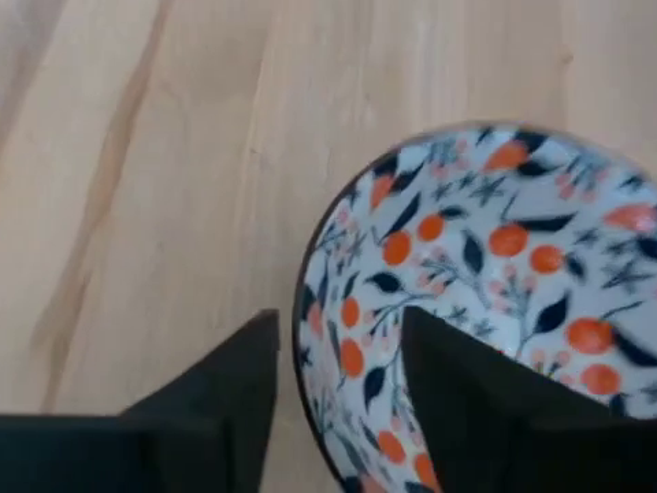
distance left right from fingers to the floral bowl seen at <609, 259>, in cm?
right 8.9
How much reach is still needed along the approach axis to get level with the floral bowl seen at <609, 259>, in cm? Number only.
3.3
